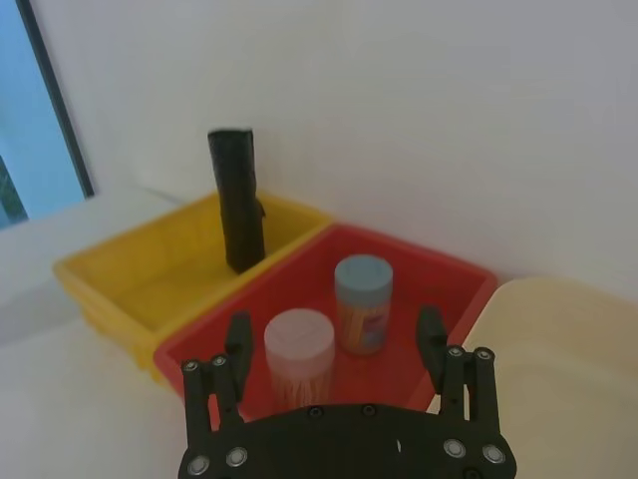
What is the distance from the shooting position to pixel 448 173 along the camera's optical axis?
354mm

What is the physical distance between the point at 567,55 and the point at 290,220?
30.9 cm

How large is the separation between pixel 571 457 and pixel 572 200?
0.188m

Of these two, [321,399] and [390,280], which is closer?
[321,399]

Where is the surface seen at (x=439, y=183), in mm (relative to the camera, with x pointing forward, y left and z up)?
(363, -114, 53)

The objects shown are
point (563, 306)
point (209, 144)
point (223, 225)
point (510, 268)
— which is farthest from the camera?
point (223, 225)

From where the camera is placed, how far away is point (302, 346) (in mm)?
263

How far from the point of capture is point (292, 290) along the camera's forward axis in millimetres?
389

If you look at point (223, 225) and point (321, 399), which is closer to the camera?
point (321, 399)

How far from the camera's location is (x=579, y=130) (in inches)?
11.00

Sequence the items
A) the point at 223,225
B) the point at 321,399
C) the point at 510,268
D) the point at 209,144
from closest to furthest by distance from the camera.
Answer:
the point at 321,399 < the point at 510,268 < the point at 209,144 < the point at 223,225

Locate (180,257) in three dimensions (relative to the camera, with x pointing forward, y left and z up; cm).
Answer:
(49.0, 16.8, -2.3)

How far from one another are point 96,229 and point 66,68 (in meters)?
0.328

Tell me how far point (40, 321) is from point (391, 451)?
0.450 metres

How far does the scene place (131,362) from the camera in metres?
0.365

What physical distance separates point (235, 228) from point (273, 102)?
14.7 centimetres

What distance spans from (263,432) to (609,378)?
13.19 inches

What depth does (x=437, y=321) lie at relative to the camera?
16.4 cm

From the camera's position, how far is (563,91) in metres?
0.274

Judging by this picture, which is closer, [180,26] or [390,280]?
[390,280]

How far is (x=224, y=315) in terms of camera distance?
319mm

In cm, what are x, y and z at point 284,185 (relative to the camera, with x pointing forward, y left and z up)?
(48.9, 3.9, 6.8)

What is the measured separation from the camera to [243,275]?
0.356 m
